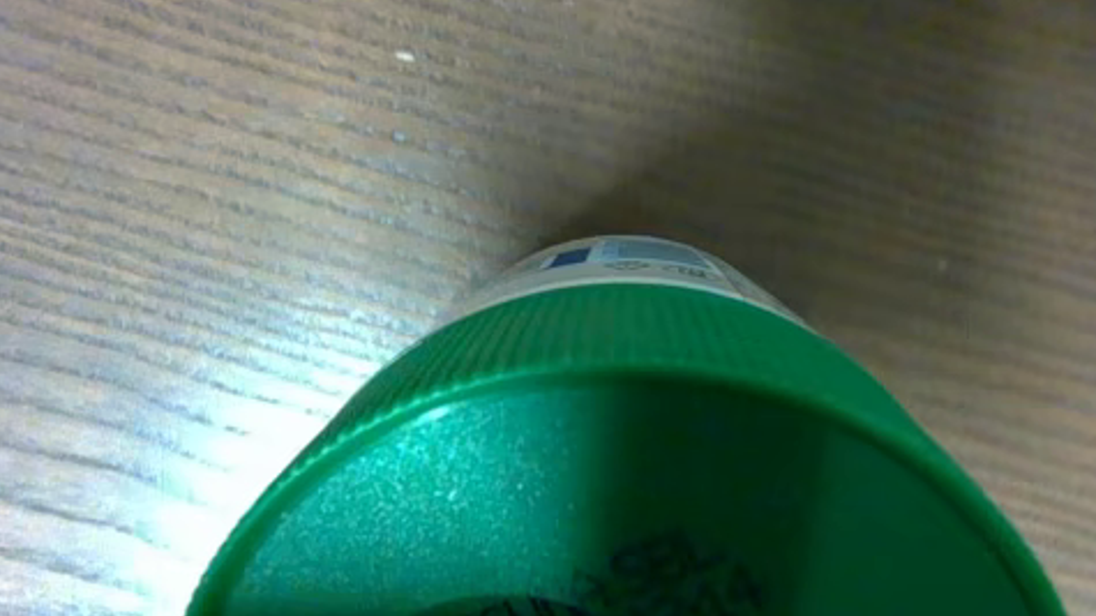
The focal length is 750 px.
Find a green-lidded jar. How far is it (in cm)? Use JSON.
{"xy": [621, 568], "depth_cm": 5.9}
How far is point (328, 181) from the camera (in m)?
0.135
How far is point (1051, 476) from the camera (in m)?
0.149
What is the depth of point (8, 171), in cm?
13.1
